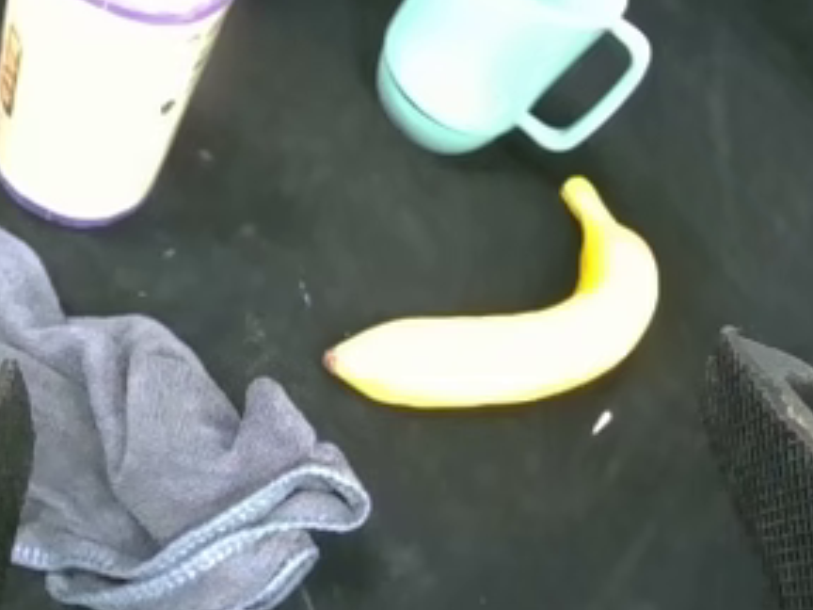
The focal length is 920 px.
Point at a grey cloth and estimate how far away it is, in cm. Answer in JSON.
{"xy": [187, 487], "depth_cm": 25.7}
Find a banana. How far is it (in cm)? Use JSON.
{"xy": [427, 360], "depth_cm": 34.7}
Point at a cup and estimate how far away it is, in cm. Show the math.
Location: (509, 15)
Endpoints: (390, 28), (636, 28)
Span in pixels = 636 − 390 = 246 px
Physical span ≈ 10.0 cm
Distance = focal length × physical span / span in pixels = 920 × 10.0 / 246 = 37.4 cm
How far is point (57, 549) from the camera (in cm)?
27.0
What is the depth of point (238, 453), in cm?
25.5
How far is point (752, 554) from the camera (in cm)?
40.3
